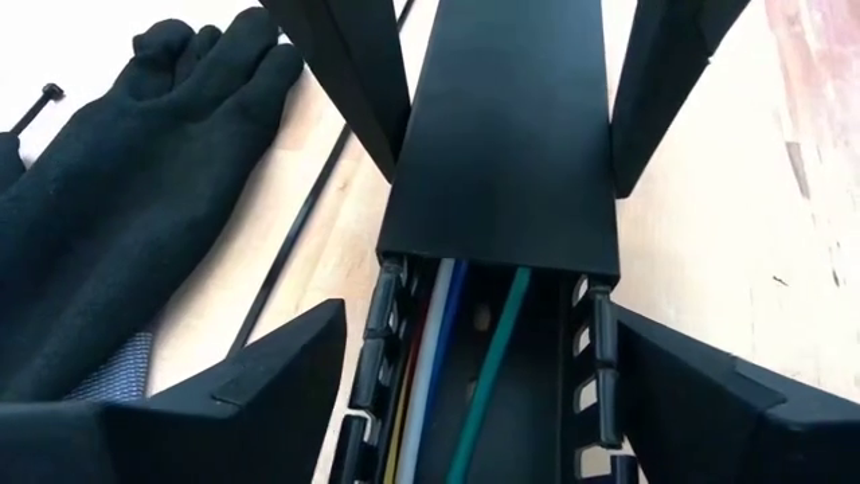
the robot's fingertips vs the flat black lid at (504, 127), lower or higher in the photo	Lower.
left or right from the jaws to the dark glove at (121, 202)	Left.
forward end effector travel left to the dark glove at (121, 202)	0.06 m.
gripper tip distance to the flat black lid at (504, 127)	0.05 m.
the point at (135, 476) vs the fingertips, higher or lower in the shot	Lower.
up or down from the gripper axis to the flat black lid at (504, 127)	Up.
